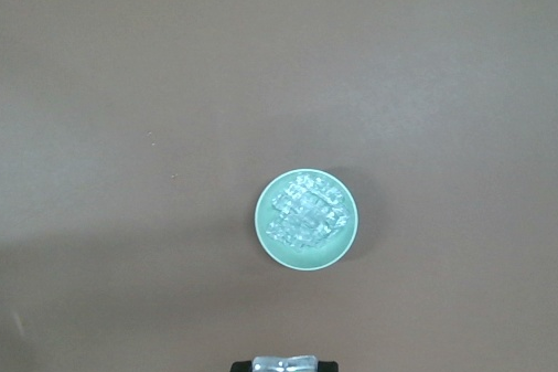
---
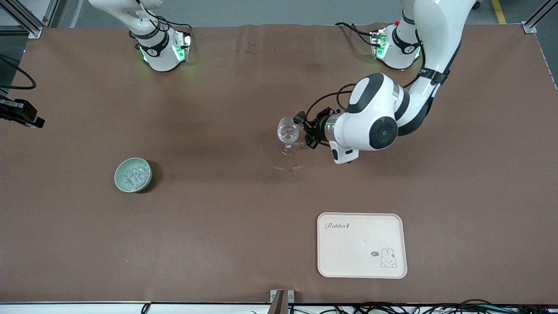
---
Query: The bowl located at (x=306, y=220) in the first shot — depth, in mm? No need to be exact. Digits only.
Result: 581
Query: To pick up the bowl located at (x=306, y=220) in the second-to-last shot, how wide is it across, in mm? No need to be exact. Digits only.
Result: 136
